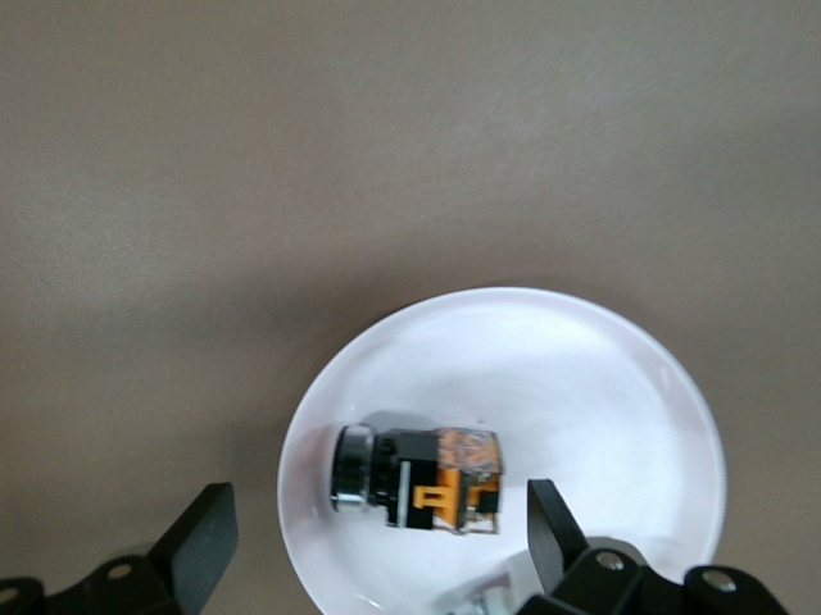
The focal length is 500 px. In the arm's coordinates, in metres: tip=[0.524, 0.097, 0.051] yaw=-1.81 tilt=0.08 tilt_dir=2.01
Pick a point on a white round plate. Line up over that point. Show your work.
White round plate: pixel (594, 410)
Spot straight below the gripper: (393, 433)
Error right in the image ≈ 0.087 m
Error up in the image ≈ 0.007 m
Image right, in the arm's axes = (cos(yaw), sin(yaw)) = (cos(-1.81), sin(-1.81)) = (-0.237, -0.972)
Image up, in the arm's axes = (-sin(yaw), cos(yaw)) = (0.972, -0.237)
Move = error right × image right + error up × image up = 0.087 × (-0.237, -0.972) + 0.007 × (0.972, -0.237) = (-0.014, -0.086) m
Goal = tip + move = (0.524, 0.097) + (-0.014, -0.086) = (0.510, 0.011) m
Distance to move = √((-0.014)² + (-0.086)²) = 0.087 m
Lined up before moving (within 0.02 m)? 0.087 ≥ 0.02, so no
